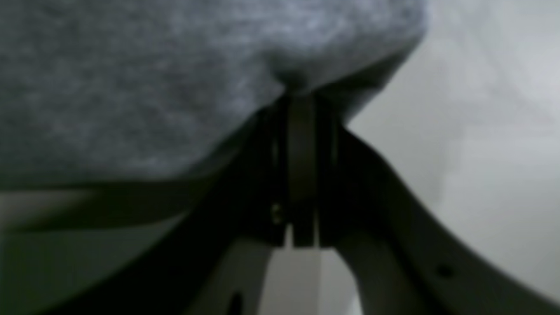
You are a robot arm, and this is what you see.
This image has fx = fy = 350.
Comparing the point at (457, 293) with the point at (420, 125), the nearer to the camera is the point at (457, 293).
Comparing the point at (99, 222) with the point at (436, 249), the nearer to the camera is the point at (436, 249).
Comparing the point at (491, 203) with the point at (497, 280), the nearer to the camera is the point at (497, 280).
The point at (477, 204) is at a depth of 13.6 centimeters.
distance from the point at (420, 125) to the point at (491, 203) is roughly 4.4 centimeters
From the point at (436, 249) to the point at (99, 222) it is 13.3 centimeters.
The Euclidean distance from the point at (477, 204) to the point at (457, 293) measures 10.2 centimeters.
